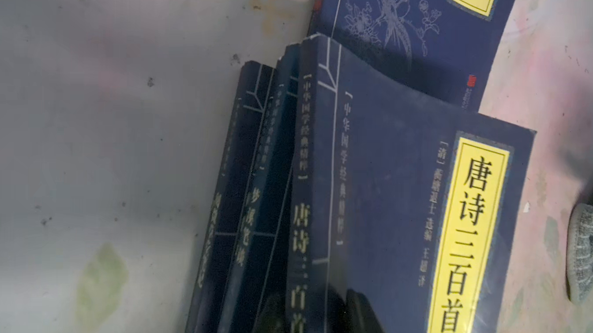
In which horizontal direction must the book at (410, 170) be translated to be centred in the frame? left
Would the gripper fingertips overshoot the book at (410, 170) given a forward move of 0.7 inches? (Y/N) N
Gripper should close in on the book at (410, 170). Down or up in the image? up
